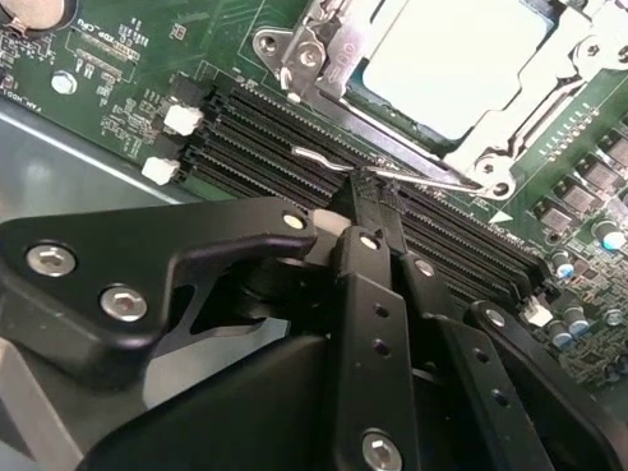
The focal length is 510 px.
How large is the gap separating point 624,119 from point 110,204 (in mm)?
171

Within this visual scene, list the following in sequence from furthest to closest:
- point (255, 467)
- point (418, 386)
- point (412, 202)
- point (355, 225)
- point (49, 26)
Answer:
point (412, 202) > point (49, 26) > point (355, 225) > point (418, 386) > point (255, 467)

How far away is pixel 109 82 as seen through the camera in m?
0.167

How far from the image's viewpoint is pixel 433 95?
154 millimetres

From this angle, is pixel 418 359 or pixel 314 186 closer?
pixel 418 359

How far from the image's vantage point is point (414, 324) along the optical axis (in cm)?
10.5

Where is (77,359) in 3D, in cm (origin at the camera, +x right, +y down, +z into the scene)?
(-3.1, 1.6, 6.7)

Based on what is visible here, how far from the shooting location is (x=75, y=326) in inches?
2.54

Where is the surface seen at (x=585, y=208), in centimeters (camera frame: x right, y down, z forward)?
(9.5, -0.9, 17.4)

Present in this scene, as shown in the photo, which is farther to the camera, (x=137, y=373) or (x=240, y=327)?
(x=240, y=327)

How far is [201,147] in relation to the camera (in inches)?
6.66

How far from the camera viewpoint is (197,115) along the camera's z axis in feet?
0.507

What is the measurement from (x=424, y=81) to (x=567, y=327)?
4.82 inches

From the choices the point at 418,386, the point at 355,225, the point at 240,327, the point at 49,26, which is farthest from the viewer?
the point at 49,26

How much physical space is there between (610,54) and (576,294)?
0.323 ft

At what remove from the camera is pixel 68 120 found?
0.577 feet

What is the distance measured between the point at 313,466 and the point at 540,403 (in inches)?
2.24

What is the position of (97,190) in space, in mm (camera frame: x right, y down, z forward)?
(-72, -15, 170)

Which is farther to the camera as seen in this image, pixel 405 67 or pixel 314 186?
pixel 314 186

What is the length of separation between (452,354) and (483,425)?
17 millimetres

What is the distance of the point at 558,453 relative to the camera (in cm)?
9.4

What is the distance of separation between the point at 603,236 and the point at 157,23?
0.167 m

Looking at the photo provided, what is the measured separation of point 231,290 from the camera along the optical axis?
0.107 m
